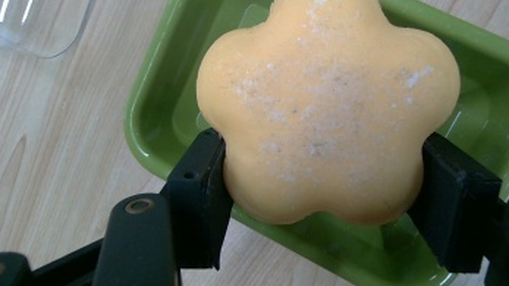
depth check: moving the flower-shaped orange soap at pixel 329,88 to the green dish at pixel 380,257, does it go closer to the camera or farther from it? farther
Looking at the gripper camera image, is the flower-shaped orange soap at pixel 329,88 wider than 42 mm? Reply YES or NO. YES.
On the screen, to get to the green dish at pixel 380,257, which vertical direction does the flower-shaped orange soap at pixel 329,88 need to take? down
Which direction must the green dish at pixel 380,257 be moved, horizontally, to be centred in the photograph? left
